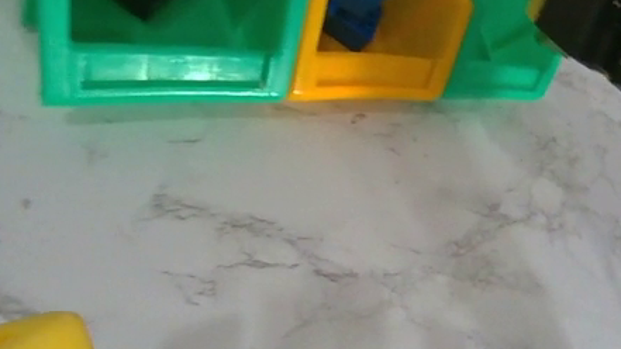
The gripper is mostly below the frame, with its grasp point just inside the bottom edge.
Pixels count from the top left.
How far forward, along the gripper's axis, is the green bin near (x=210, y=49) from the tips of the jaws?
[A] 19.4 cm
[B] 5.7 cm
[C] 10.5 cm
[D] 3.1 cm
A

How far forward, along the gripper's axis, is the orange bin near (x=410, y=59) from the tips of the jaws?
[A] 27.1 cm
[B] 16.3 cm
A

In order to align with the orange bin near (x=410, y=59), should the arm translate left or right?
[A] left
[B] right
B

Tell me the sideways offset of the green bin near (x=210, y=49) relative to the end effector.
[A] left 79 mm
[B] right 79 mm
A

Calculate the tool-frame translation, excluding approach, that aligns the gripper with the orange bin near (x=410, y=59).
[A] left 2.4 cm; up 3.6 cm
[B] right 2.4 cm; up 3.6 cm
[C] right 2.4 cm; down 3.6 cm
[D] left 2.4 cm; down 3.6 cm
C

